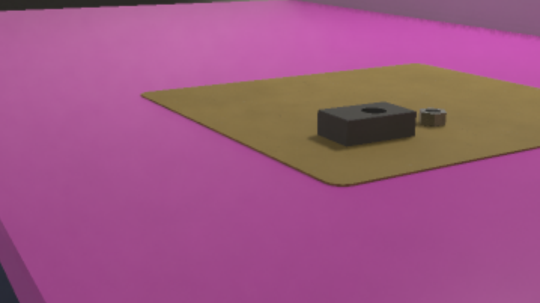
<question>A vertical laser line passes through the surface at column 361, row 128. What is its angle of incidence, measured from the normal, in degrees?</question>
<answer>90 degrees</answer>
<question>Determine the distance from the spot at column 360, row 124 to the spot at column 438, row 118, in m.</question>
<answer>0.087 meters</answer>
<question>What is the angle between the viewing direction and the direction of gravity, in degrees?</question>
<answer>74 degrees</answer>
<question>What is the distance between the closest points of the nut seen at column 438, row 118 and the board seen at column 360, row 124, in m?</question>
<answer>0.026 meters</answer>
